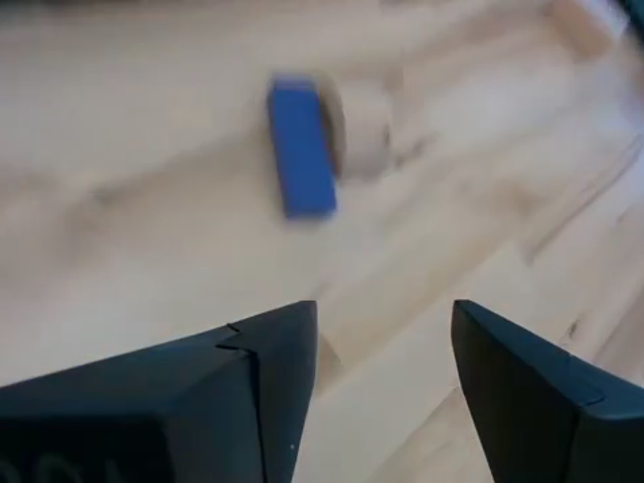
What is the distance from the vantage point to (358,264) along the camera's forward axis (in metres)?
0.23

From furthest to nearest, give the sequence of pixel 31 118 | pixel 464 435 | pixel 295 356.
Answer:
1. pixel 464 435
2. pixel 31 118
3. pixel 295 356

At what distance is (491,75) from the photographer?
32.6cm

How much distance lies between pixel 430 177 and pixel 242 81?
0.410 ft

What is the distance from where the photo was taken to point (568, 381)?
6.3 cm

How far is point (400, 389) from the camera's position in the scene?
8.60 inches

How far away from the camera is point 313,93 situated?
23.7 centimetres

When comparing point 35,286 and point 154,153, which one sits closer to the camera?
point 35,286

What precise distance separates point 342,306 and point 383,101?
11.4cm

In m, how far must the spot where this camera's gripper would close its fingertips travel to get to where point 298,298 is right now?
0.11

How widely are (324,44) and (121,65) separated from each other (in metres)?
0.12

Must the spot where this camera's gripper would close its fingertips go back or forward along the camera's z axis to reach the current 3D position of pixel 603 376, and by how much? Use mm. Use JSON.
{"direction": "back", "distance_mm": 44}

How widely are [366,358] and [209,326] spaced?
0.08 metres

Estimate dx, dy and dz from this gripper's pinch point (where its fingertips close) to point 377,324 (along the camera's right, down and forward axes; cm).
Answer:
(1.3, 2.3, 11.7)

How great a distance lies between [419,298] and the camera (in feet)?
0.79

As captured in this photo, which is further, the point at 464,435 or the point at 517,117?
the point at 517,117

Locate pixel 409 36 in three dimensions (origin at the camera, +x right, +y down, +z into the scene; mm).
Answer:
(62, -145, 305)

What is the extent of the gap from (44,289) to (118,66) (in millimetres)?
114

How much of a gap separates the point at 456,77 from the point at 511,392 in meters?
0.29

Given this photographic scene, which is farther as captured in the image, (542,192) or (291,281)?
(542,192)

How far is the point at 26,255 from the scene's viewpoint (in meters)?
0.18

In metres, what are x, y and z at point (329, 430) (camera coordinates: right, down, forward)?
(0.004, 0.087, 0.200)

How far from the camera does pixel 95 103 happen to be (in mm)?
209

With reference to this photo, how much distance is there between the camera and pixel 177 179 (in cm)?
21.2

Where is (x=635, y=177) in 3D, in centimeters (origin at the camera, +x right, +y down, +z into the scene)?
(26.9, -5.5, 35.7)

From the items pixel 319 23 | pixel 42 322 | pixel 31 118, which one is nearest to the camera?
pixel 42 322

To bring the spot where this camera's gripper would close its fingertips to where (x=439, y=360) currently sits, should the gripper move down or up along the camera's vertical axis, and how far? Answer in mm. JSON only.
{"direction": "down", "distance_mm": 44}
